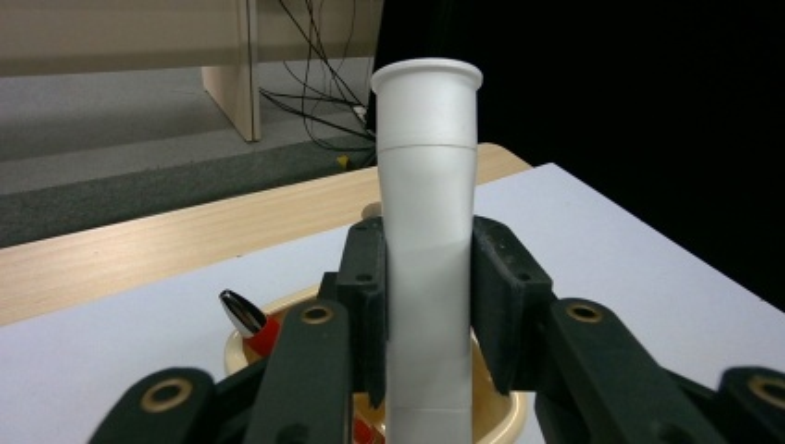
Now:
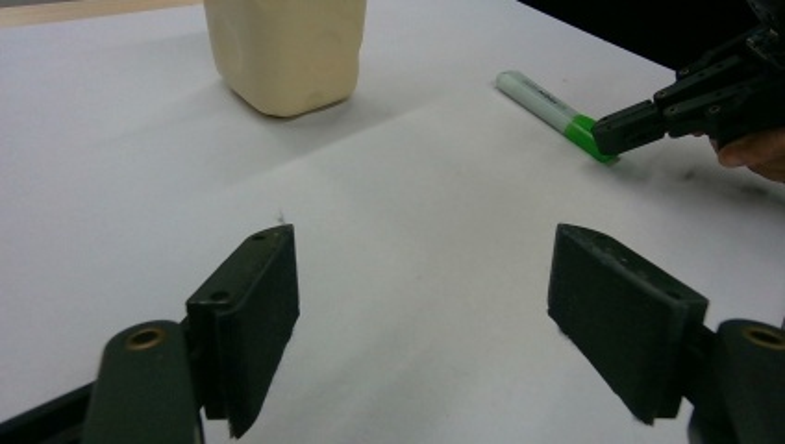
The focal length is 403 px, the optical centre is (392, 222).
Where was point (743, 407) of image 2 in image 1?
on the gripper
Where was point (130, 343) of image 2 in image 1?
on the gripper
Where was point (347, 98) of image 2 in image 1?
out of view
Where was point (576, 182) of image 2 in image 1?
out of view
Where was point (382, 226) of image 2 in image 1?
out of view
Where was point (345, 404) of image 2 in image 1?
out of view
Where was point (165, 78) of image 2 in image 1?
out of view
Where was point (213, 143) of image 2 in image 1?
out of view
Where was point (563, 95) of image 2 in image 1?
out of view
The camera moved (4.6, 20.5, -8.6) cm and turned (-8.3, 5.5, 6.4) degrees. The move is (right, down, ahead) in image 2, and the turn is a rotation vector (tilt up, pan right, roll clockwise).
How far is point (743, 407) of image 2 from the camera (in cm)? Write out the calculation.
Match in image 1: it moves with the camera, so can't triangulate
Estimated depth ~ 5.2 cm
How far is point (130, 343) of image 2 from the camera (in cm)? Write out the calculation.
Match in image 1: it moves with the camera, so can't triangulate
Estimated depth ~ 6.4 cm
